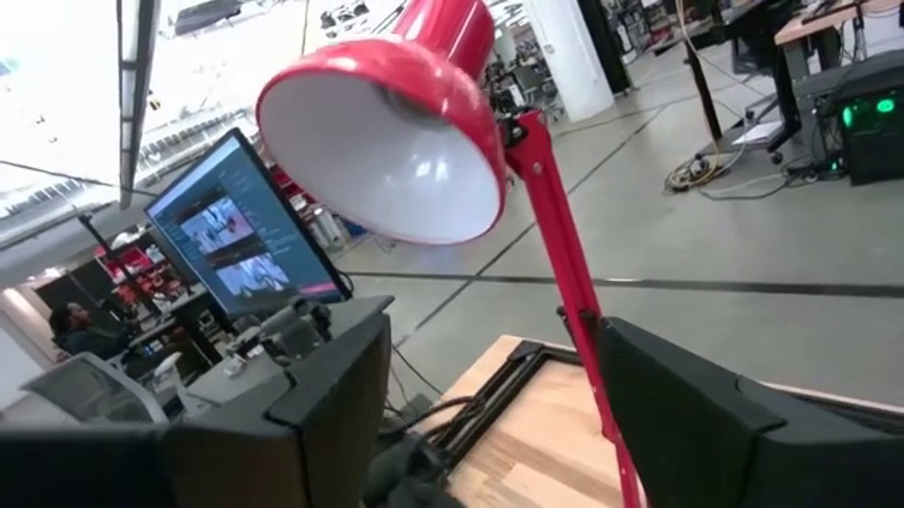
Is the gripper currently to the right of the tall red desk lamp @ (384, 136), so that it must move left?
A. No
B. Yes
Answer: B
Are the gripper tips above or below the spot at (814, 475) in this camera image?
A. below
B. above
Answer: B
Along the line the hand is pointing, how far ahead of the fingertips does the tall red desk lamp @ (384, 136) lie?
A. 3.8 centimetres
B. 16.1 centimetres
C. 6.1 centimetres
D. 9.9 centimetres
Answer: B
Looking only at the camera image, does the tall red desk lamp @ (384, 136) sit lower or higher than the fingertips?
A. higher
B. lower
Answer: A
